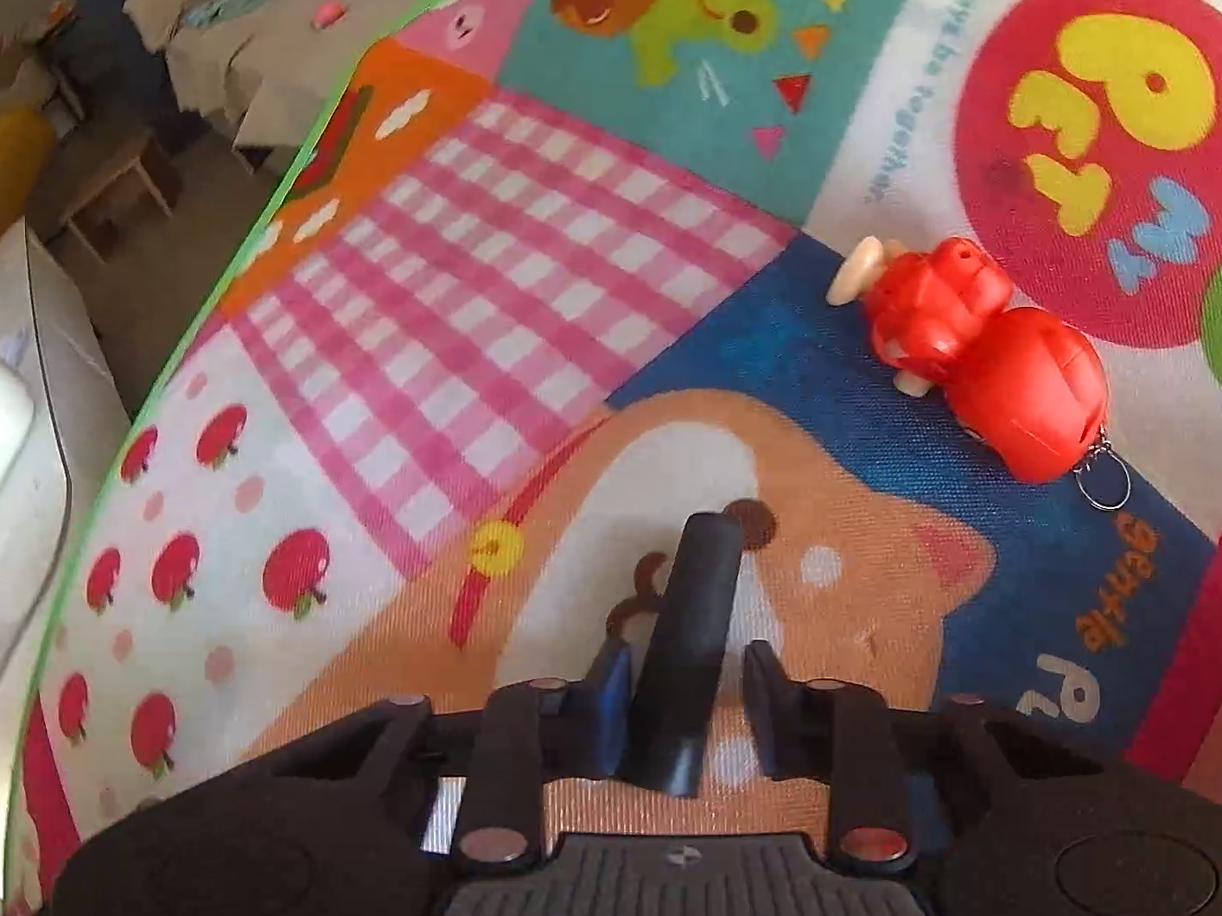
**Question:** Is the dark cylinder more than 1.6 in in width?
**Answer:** No

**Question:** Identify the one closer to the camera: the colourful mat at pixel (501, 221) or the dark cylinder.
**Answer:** I'd say the dark cylinder.

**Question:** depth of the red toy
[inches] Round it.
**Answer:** About 7 in.

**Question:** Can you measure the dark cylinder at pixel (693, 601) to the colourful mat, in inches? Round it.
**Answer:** 8 in or so.

